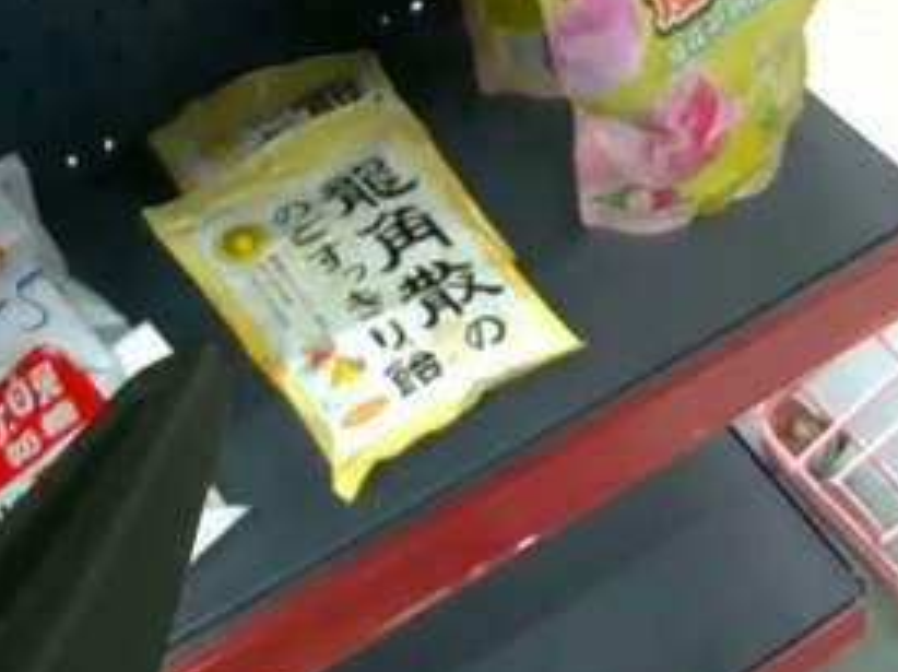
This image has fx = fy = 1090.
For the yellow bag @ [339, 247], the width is 13.4 cm.
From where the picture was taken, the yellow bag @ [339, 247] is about 51.8 cm away.
